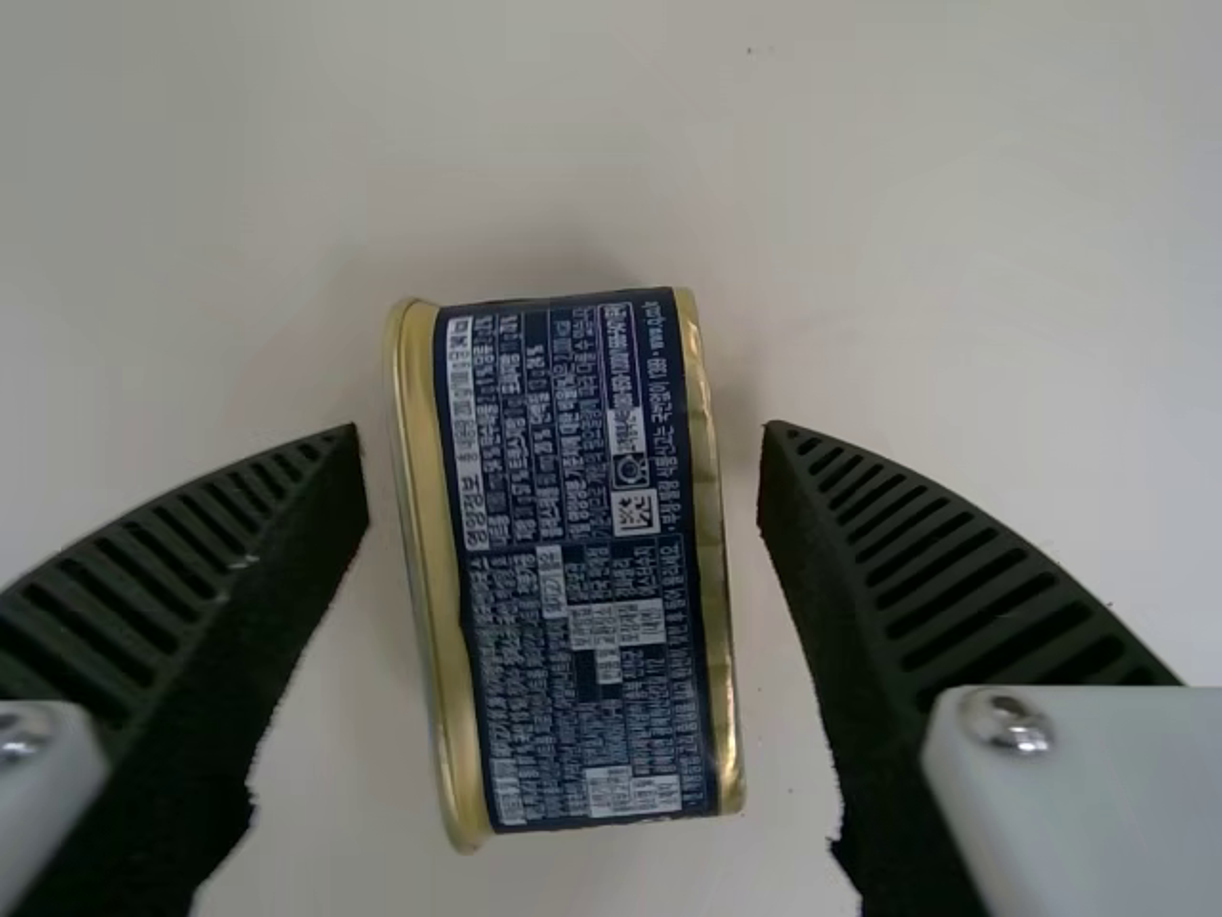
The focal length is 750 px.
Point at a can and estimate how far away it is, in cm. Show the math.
Position in the image: (583, 575)
Endpoints: (411, 577), (725, 547)
Size in pixels = sqrt((725 - 411)^2 + (577 - 547)^2) = 315 px
Physical size ≈ 5.5 cm
Distance = focal length * physical size / size in pixels = 750 * 5.5 / 315 = 13.1 cm
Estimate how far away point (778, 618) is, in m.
0.179
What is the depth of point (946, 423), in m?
0.174
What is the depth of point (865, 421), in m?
0.174
